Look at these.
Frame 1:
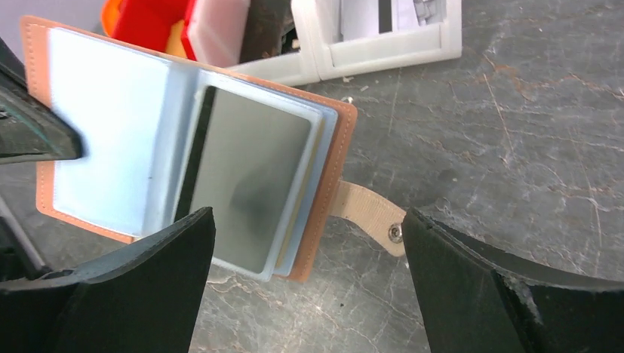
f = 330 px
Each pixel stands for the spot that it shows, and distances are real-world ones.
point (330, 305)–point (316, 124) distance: 17 centimetres.
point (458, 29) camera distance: 25 centimetres.
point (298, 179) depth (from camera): 15 centimetres.
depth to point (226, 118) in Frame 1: 15 centimetres.
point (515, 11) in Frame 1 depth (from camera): 28 centimetres.
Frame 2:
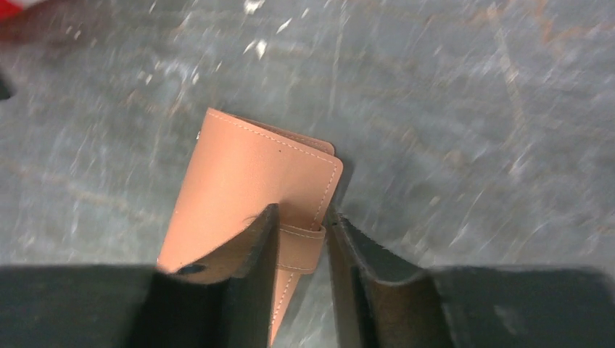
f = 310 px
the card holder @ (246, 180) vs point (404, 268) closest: Point (404, 268).
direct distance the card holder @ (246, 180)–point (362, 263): 9 centimetres.
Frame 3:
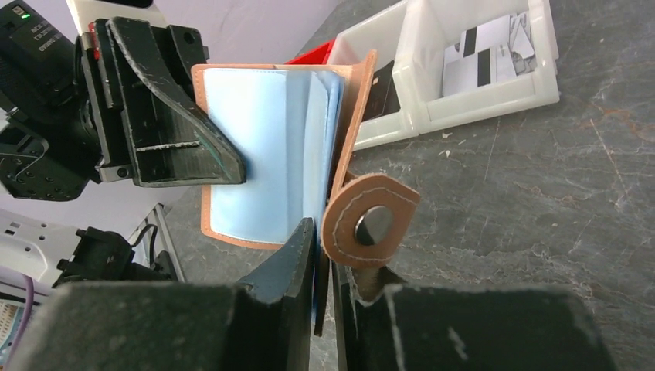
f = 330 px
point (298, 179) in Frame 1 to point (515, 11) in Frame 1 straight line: 27 centimetres.
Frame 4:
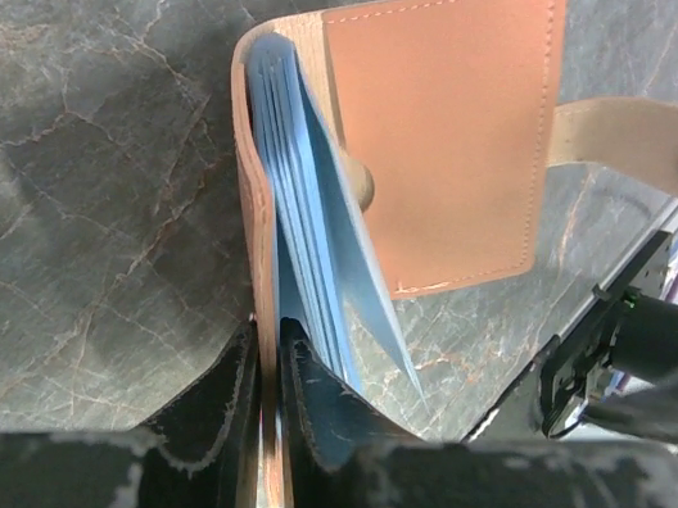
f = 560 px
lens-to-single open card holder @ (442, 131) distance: 16 centimetres.
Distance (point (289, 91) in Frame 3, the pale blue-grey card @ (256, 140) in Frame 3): 3 centimetres.
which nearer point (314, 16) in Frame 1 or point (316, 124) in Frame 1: Point (316, 124) in Frame 1.
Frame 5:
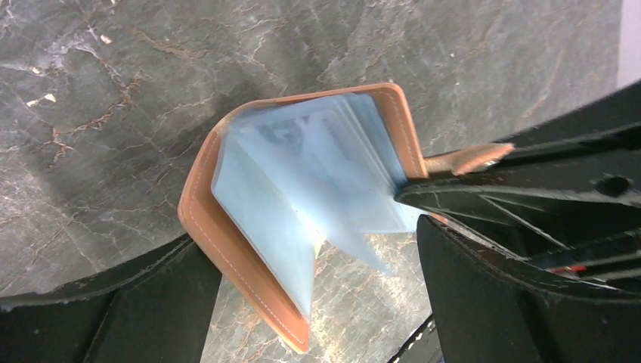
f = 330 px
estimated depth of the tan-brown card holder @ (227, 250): 12 centimetres.
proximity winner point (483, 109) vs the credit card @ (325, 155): The credit card @ (325, 155).
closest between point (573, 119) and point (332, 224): Point (573, 119).
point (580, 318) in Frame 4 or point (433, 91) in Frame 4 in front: Point (433, 91) in Frame 4.
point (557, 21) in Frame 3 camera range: 34 centimetres.
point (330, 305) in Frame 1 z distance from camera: 25 centimetres.
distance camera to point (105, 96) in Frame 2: 19 centimetres.
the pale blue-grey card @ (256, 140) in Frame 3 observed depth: 17 centimetres.
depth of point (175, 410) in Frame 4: 8 centimetres.
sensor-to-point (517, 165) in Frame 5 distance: 14 centimetres.
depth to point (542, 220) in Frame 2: 14 centimetres.
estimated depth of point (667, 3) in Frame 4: 37 centimetres.
